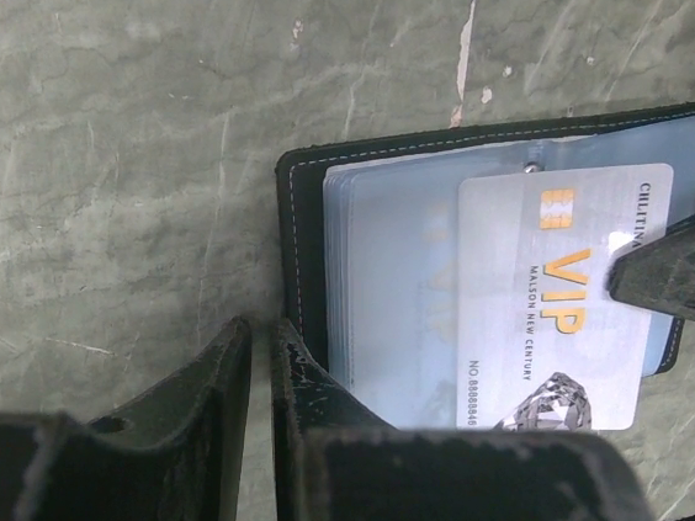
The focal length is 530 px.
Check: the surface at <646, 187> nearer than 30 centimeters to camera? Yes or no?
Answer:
yes
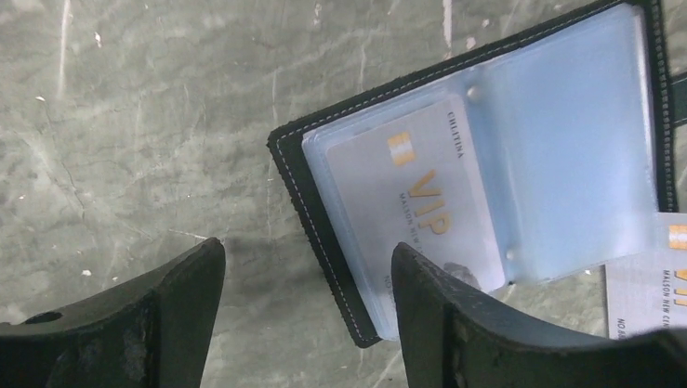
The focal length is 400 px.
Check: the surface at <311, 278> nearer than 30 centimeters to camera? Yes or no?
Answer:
yes
